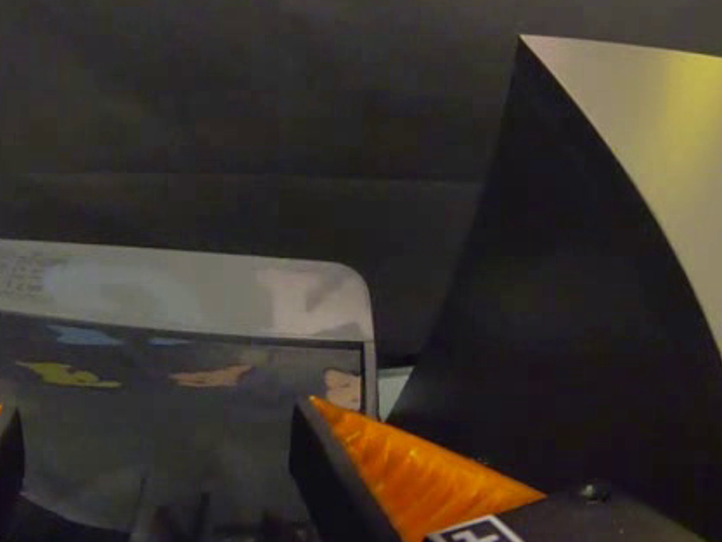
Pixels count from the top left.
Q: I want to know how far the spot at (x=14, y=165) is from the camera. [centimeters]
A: 58.6 centimeters
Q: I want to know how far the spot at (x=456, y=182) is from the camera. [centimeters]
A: 67.5 centimeters
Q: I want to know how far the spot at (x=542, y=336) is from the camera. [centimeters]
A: 20.1 centimeters
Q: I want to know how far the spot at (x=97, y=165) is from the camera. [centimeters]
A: 60.1 centimeters
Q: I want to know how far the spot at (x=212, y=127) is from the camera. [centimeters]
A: 57.9 centimeters
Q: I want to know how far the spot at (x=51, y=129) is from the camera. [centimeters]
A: 55.2 centimeters
